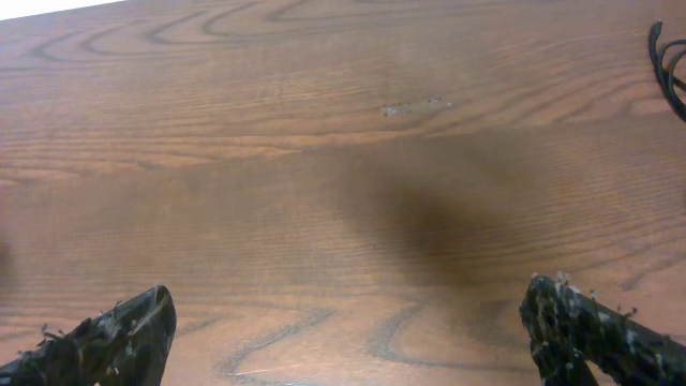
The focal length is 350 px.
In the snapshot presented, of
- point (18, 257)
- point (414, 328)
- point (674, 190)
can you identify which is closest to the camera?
point (414, 328)

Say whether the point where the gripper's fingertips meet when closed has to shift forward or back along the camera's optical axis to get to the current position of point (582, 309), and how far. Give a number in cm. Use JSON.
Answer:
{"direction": "back", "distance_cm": 2.1}

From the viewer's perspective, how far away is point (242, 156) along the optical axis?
0.417 m

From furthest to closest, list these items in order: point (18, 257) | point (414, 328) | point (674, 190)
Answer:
1. point (18, 257)
2. point (674, 190)
3. point (414, 328)

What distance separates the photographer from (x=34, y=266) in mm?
389

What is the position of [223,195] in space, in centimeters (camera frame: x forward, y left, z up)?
(39.6, 13.2, -0.5)

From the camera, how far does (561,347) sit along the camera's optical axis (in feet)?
0.264

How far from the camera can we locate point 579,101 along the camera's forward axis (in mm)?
389

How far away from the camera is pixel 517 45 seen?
435mm

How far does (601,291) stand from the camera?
303 millimetres

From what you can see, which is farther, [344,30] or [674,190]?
[344,30]

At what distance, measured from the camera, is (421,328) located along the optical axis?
31.0cm

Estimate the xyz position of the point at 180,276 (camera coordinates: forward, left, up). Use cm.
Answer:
(36.1, 16.6, -8.8)

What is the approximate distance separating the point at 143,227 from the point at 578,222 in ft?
1.495

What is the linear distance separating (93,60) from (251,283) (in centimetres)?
45.3

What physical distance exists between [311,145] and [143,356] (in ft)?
1.118

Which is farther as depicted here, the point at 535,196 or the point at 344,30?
the point at 344,30

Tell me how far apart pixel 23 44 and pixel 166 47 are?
0.269m

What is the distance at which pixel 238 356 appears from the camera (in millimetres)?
320

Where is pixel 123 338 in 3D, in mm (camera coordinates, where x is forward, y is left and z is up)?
(73, 46, -31)

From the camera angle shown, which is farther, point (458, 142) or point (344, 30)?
point (344, 30)

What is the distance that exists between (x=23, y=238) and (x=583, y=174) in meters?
0.628

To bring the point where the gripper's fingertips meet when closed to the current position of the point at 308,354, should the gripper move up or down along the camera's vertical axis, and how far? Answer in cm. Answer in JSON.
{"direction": "down", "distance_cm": 11.2}

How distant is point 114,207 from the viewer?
1.341ft

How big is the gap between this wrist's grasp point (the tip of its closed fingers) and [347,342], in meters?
0.241

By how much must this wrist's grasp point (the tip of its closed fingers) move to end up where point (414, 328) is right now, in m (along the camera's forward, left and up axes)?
(0.216, -0.067, -0.088)

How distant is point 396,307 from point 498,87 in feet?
0.927
